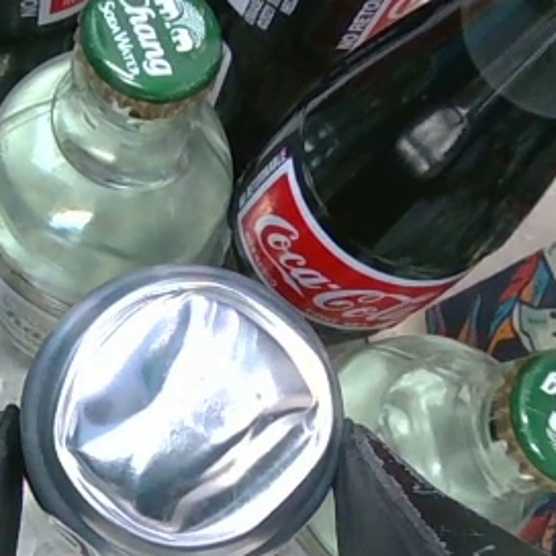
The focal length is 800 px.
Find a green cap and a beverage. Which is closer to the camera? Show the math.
Green cap: at (150, 35), depth: about 14.8 cm
Beverage: at (105, 168), depth: about 17.4 cm
Comparison: 14.8 < 17.4
Closer to the camera: green cap
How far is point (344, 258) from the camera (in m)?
0.176
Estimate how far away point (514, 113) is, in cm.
13.5
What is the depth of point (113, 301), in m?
0.134
